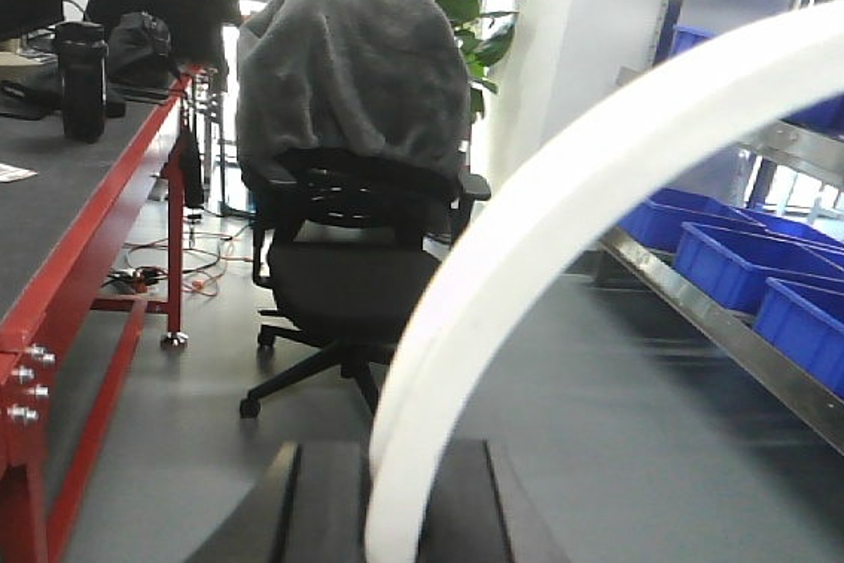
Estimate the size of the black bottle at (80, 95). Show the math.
Actual size ≈ 20.3 cm
Opposite edges: (80, 21), (80, 139)
Apparent size = 139 − 21 = 118 px
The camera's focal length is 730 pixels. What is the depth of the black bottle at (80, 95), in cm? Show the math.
Distance = focal length × actual size / apparent size = 730 × 20.3 / 118 = 125.6 cm
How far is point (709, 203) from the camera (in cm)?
260.6
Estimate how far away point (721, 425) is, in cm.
213.2
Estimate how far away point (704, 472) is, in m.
1.92
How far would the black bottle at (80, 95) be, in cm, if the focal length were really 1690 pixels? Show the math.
Distance = focal length × actual size / apparent size = 1690 × 20.3 / 118 = 290.7 cm
